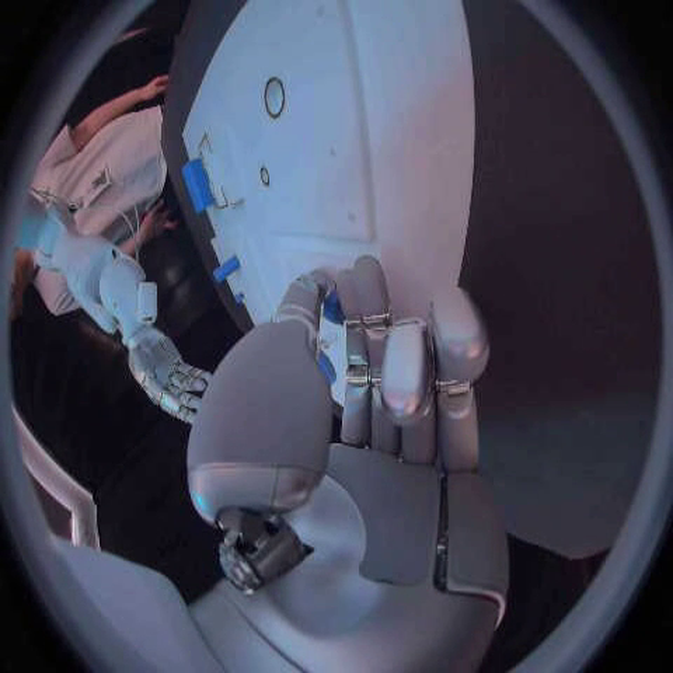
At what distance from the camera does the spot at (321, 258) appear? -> about 5.5 in
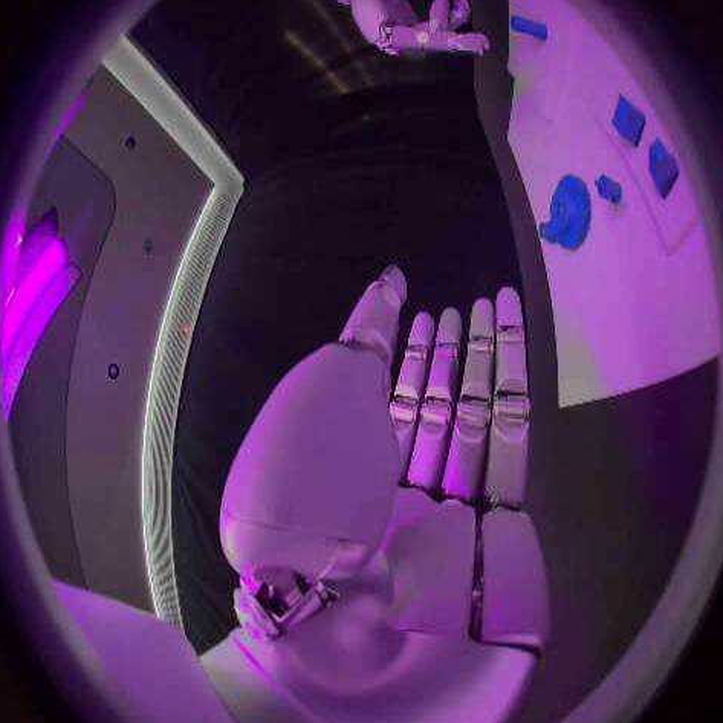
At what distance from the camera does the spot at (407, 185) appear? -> about 29.8 in
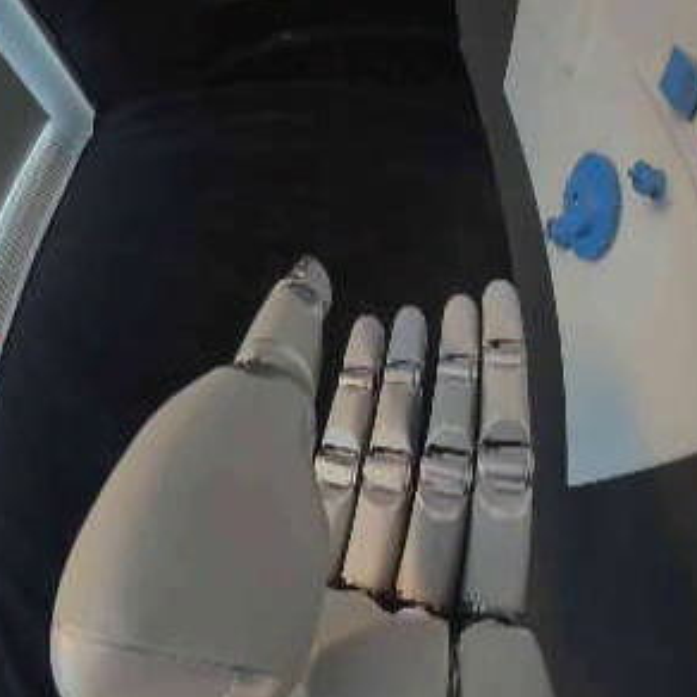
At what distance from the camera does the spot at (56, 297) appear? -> about 34.9 in
